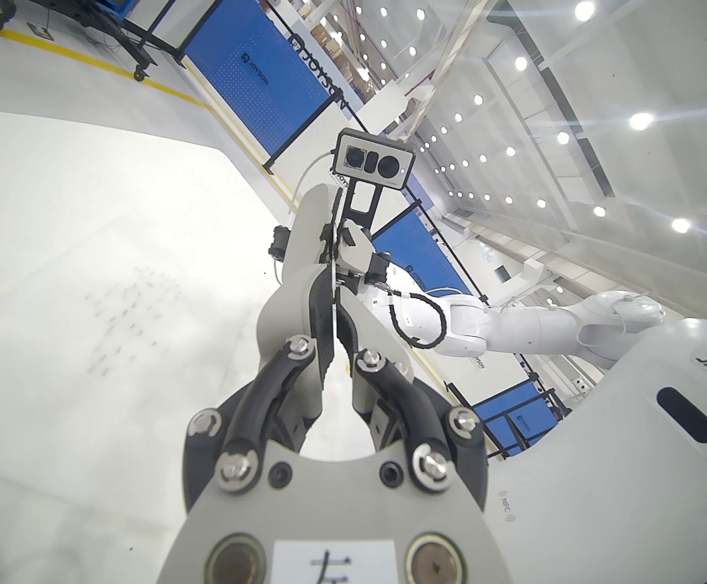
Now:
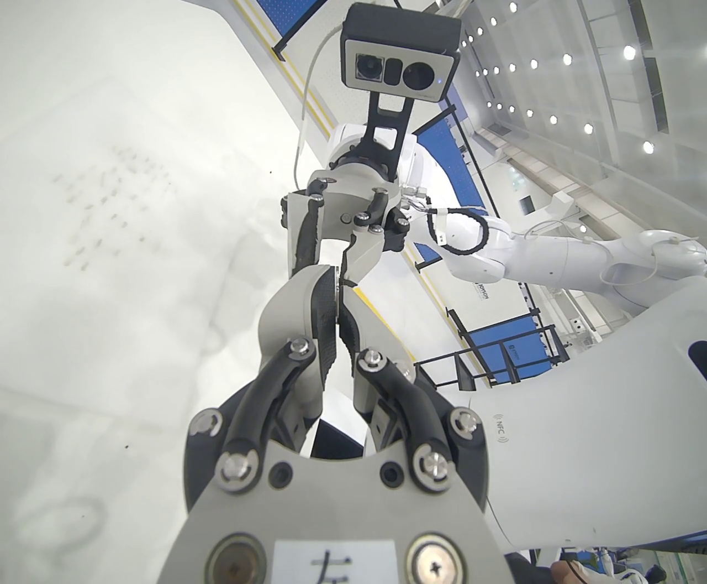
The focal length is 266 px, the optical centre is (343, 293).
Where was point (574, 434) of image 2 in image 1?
[576, 500]
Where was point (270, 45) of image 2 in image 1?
[261, 163]
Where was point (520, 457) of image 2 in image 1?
[530, 533]
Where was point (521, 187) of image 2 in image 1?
[493, 259]
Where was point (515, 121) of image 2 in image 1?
[476, 204]
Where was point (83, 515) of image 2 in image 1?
out of view
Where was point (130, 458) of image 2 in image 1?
[133, 559]
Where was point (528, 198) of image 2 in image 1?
[501, 267]
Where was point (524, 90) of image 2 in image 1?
[478, 179]
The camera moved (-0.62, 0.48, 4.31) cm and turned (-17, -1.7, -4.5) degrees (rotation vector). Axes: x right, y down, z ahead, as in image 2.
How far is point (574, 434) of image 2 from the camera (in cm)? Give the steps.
Same point in image 1: (576, 500)
Lens distortion: too large to triangulate
Estimated depth ≈ 29.7 cm
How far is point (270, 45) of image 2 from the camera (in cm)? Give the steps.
Same point in image 1: (261, 163)
Lens distortion: too large to triangulate
Estimated depth ≈ 248.9 cm
